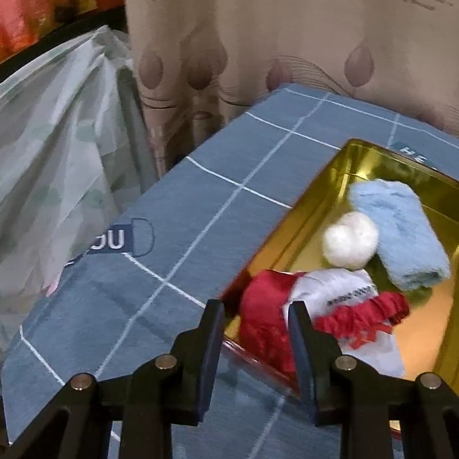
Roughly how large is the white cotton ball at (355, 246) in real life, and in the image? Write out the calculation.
Physical size ≈ 4.0 cm
Edge pixels: (333, 224), (369, 260)
Size in the image = √((369 - 333)² + (260 - 224)²) = 51 px
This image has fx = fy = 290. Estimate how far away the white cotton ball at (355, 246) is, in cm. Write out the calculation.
Distance = focal length × physical size / size in the image = 290 × 4.0 / 51 = 22.7 cm
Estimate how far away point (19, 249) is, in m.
0.48
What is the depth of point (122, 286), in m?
0.22
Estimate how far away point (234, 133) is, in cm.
34.6
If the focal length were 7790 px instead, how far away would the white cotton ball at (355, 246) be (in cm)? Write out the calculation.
Distance = focal length × physical size / size in the image = 7790 × 4.0 / 51 = 611.0 cm
